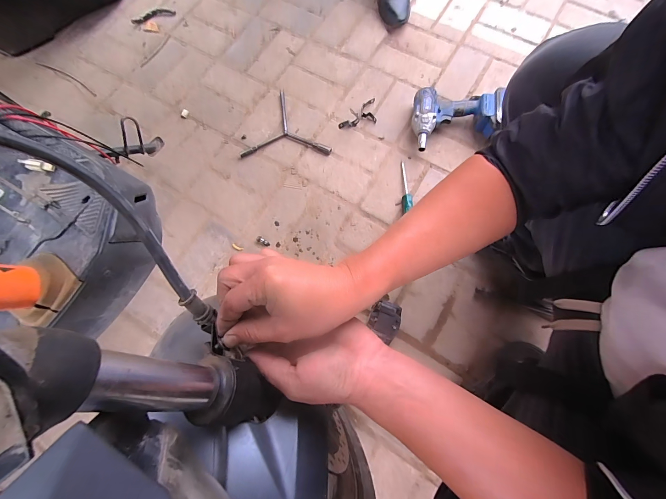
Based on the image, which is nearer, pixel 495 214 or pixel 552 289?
pixel 495 214

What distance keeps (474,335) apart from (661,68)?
1.764 feet

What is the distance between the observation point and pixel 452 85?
2.611 feet

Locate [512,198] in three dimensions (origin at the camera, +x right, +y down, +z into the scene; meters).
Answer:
(0.169, -0.048, 0.271)

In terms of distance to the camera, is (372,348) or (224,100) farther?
(224,100)

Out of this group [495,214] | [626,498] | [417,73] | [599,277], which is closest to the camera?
[626,498]

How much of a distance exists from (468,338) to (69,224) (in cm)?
70.1

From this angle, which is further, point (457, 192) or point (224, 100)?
point (224, 100)

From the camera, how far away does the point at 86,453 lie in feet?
0.41

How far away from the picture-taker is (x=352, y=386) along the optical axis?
23.0 cm

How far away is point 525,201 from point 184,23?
3.684 feet

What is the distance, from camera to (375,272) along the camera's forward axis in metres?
0.26

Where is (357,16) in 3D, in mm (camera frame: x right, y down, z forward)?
(76, -725, 895)

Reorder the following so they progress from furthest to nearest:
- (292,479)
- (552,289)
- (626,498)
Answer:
1. (552,289)
2. (292,479)
3. (626,498)

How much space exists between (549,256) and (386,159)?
0.45 metres

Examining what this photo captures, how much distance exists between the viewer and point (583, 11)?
2.747ft

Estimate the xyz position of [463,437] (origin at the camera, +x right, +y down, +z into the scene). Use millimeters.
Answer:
(98, 141, 216)

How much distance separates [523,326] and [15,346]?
2.430 ft

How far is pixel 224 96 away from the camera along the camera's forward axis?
82.3 cm

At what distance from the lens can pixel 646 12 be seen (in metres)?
0.18

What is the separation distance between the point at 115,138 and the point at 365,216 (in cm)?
71.9

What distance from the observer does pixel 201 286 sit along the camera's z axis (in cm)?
67.5

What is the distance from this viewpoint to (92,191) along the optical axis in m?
0.37
